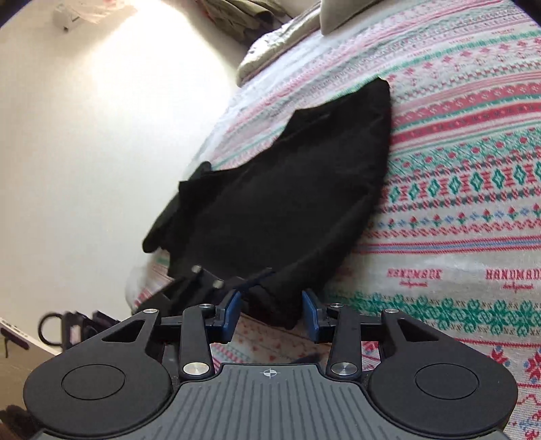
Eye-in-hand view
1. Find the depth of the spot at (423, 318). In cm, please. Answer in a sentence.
The picture puts the spot at (423, 318) at a depth of 12.4 centimetres.
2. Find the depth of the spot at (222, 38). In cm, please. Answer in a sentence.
The picture puts the spot at (222, 38) at a depth of 185.2 centimetres.
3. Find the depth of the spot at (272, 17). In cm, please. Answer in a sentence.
The picture puts the spot at (272, 17) at a depth of 168.2 centimetres.
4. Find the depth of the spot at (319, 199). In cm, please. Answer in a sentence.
The picture puts the spot at (319, 199) at a depth of 24.4 centimetres.
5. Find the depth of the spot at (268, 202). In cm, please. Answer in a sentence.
The picture puts the spot at (268, 202) at a depth of 31.3 centimetres.
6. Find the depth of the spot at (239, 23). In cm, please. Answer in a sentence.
The picture puts the spot at (239, 23) at a depth of 168.3 centimetres.
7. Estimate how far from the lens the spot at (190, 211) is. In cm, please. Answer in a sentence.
The camera is separated from the spot at (190, 211) by 51.3 centimetres.
